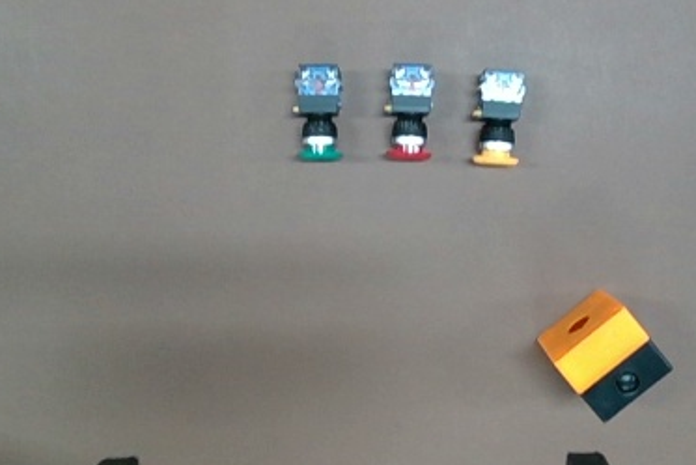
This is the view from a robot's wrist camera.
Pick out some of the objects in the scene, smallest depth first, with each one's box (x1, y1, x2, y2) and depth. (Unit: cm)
yellow and black block: [537, 291, 672, 420]; 56.5 cm
small toy figure: [472, 69, 526, 168]; 59.5 cm
small toy figure: [384, 63, 435, 161]; 59.6 cm
small toy figure: [293, 63, 341, 162]; 59.6 cm

